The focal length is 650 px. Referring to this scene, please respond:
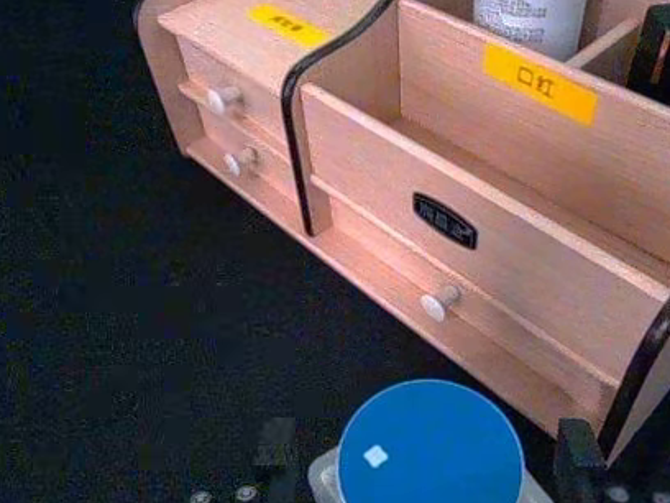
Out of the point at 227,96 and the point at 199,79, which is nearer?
the point at 227,96

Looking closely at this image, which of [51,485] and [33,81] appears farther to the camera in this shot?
[33,81]

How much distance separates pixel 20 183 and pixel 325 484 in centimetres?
27.5

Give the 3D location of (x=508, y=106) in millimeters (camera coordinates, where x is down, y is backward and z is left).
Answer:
(-58, -252, -69)

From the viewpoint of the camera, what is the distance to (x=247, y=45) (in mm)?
297

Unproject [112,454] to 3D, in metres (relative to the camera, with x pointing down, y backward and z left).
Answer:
(0.079, -0.261, 0.086)

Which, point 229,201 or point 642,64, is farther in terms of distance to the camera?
point 229,201

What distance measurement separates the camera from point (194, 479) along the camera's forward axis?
9.87 inches

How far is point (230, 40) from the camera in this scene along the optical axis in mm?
300

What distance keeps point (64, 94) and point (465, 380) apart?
327mm

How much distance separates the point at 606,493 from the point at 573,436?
0.68 inches

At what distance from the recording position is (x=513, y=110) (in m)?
0.252

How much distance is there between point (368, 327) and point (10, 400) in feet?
0.498

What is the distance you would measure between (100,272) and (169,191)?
0.061 metres

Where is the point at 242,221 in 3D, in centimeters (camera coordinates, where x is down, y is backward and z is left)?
(-1.6, -34.1, 4.7)

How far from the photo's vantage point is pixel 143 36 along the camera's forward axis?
0.324 m

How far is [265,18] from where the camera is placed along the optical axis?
31.2cm

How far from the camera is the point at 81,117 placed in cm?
41.7

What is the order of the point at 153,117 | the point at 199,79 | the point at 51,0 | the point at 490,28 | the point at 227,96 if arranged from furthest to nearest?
the point at 51,0 > the point at 153,117 > the point at 199,79 > the point at 227,96 > the point at 490,28

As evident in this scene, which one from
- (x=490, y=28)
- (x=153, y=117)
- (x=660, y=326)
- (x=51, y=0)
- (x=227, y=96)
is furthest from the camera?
(x=51, y=0)

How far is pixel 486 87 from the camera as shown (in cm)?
25.6

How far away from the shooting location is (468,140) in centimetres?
28.4

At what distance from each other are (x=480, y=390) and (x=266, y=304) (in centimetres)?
10.4
